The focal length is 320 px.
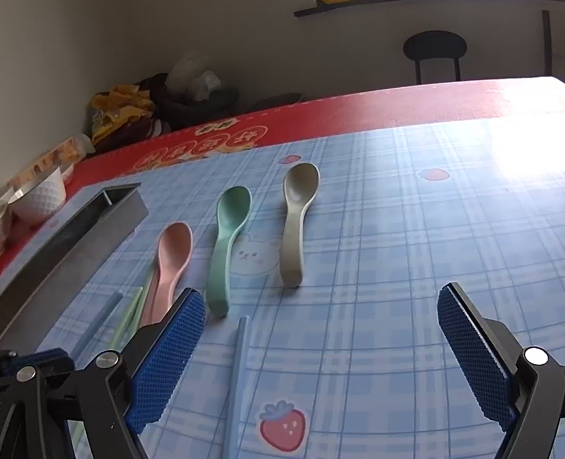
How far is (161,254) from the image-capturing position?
281mm

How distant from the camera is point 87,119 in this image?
3.387ft

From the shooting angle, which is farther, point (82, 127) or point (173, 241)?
point (82, 127)

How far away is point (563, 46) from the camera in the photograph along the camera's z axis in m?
0.804

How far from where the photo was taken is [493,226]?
0.673 feet

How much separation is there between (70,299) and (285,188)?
0.848ft

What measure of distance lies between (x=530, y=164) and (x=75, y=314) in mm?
475

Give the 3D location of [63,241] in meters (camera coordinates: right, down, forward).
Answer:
(-0.286, 0.021, 0.350)

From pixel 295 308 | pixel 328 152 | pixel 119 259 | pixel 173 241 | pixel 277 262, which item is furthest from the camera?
pixel 328 152

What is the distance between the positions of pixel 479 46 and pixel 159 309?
53.89 inches

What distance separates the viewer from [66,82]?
916mm

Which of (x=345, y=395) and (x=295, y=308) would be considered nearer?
(x=345, y=395)

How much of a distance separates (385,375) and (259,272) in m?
0.127

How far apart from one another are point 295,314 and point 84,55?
1333 mm

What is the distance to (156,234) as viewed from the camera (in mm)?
344

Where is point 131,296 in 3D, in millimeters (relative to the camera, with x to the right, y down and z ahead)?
(-139, 62, 269)

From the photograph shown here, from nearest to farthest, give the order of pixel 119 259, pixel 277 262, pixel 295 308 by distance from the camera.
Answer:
1. pixel 295 308
2. pixel 277 262
3. pixel 119 259

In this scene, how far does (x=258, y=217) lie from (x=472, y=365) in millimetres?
255

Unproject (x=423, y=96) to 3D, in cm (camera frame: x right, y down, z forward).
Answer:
(22.9, -22.0, 46.7)

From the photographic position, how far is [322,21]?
3.501ft

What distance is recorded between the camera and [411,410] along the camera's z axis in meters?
0.131

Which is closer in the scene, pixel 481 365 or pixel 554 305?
pixel 481 365

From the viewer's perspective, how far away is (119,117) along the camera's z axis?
3.124 ft
